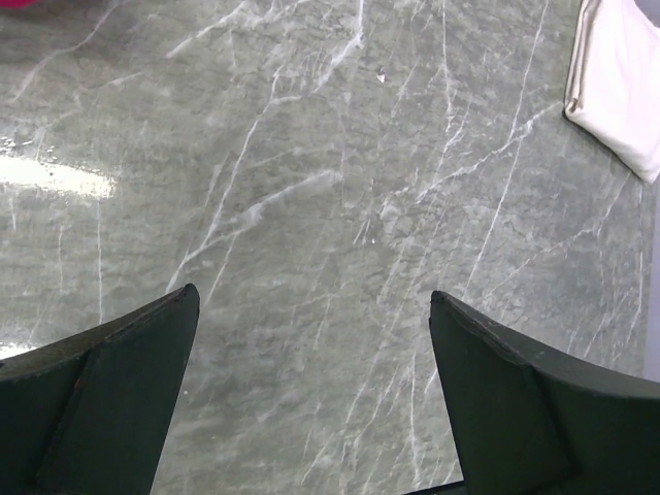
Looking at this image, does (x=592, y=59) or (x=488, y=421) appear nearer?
(x=488, y=421)

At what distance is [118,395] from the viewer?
9.4cm

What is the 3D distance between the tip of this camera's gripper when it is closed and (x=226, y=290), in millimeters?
186

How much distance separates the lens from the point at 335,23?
1.195ft

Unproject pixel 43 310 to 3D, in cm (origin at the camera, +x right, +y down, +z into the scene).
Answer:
(-18.5, 4.0, 26.0)

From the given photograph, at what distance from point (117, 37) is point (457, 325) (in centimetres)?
29.7

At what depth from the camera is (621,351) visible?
0.64 meters

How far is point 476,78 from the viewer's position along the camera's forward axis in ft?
1.50

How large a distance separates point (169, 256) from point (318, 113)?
0.577 feet

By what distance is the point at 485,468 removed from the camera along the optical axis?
0.10 m

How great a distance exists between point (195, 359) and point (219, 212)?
114 mm

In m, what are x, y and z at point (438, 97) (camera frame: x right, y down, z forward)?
(0.118, -0.163, 0.429)

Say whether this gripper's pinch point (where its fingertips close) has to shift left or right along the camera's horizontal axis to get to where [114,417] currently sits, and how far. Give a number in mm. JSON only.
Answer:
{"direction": "left", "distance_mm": 44}

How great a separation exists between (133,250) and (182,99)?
117mm

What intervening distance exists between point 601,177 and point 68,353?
2.304 ft

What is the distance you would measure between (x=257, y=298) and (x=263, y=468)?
145mm

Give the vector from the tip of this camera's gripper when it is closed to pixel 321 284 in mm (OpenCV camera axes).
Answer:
(-1, 13, 212)

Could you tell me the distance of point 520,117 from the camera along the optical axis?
0.50 meters

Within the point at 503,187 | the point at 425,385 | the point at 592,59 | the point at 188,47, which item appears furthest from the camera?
the point at 592,59

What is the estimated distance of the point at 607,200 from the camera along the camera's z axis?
608mm

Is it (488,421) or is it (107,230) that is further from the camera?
(107,230)

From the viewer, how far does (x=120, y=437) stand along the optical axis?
0.10 m

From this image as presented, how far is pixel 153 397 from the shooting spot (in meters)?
0.11

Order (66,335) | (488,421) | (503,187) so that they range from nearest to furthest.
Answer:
(488,421), (66,335), (503,187)

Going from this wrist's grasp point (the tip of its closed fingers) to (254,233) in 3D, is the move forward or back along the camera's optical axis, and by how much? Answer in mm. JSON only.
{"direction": "forward", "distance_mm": 181}

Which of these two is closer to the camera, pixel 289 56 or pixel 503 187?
pixel 289 56

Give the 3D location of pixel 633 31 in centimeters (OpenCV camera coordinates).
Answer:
(43.8, -31.4, 57.5)
